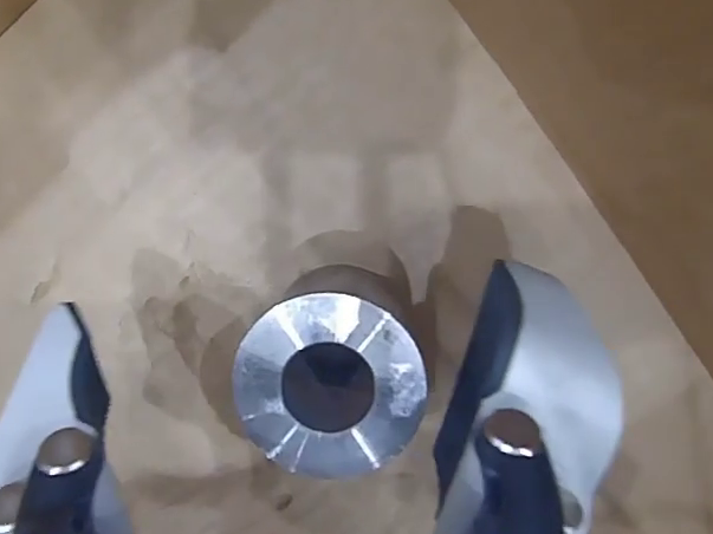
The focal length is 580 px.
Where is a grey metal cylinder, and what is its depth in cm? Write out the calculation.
Pixel: (329, 373)
Edges: (236, 409), (417, 344)
Span in the image = sqrt((417 - 236)^2 + (409 - 344)^2) = 192 px
Real span: about 3.8 cm
Depth = focal length * real span / span in the image = 580 * 3.8 / 192 = 11.5 cm
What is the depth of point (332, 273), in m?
0.146
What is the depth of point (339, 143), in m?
0.156
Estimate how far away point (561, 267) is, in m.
0.153
